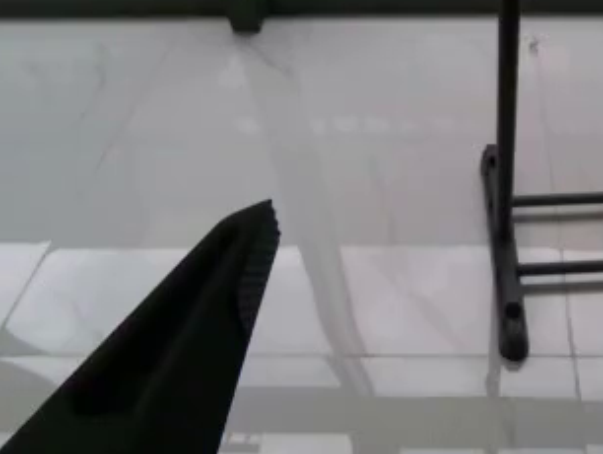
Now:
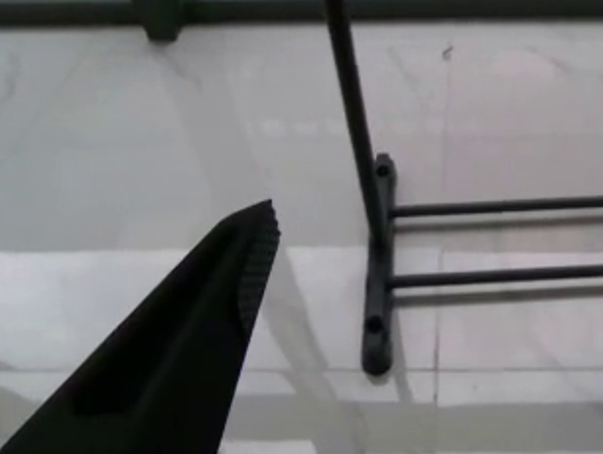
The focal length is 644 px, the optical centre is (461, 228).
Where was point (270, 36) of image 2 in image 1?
[354, 30]
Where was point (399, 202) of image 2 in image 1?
[514, 192]
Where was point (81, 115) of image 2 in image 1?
[176, 105]
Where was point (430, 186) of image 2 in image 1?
[538, 177]
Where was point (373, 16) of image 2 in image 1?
[451, 10]
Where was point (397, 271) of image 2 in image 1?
[520, 260]
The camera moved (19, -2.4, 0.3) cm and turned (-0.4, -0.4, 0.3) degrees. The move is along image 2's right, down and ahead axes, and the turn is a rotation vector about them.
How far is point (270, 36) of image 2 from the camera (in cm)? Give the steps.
In image 1: (354, 30)
Lens distortion: small
Corrected for the turn = (354, 30) rotated by (0.4, 0.4, -0.3) degrees = (357, 26)
Disparity in x = 357 - 270 = 87 px
Pixels from centre = 357 - 461 = -104 px
Depth = (focal length * move right - pixels from centre * move ahead) / disparity = (644 * 19 - (-104) * 0.3) / 87 = (12236 - (-31.2)) / 87 = 12267.2 / 87 = 141.0 cm
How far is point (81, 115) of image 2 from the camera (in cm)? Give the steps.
In image 1: (176, 105)
Lens distortion: small
Corrected for the turn = (176, 105) rotated by (0.4, 0.4, -0.3) degrees = (180, 102)
Disparity in x = 180 - 81 = 99 px
Pixels from centre = 180 - 461 = -281 px
Depth = (focal length * move right - pixels from centre * move ahead) / disparity = (644 * 19 - (-281) * 0.3) / 99 = (12236 - (-84.3)) / 99 = 12320.3 / 99 = 124.4 cm
